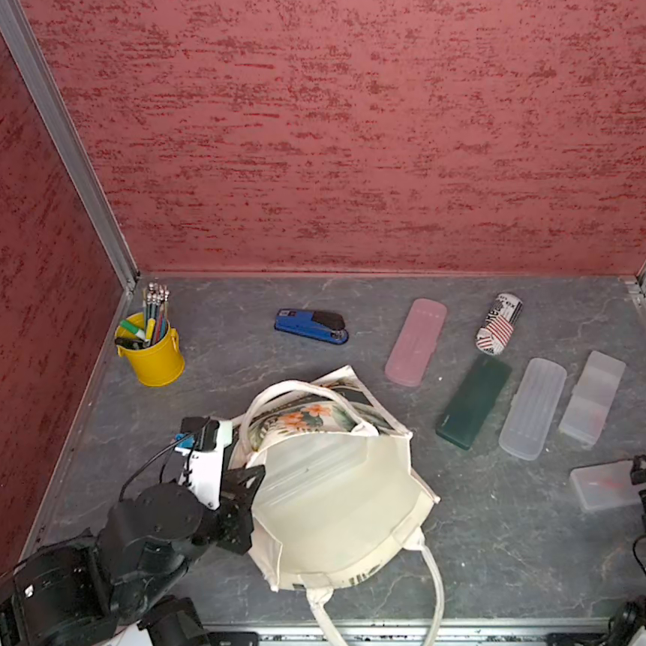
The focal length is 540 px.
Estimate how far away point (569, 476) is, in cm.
92.4
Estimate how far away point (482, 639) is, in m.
0.789
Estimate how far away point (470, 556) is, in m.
0.854
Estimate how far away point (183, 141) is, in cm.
100.2
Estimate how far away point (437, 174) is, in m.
1.053
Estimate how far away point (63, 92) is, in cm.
93.5
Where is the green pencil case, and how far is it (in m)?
(476, 399), 1.033 m
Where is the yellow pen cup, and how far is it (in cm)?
(146, 336), 98.8 cm
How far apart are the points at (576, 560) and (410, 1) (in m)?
0.893
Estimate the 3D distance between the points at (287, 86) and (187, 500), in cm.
70.9
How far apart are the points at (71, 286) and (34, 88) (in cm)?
34.8
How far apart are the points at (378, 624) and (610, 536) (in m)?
0.394
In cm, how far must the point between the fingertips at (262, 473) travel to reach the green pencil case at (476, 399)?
49.9
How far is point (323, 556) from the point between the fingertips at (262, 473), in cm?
19.2
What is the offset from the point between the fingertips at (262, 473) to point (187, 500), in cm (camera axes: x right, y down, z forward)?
-3.0, -2.7, -18.9
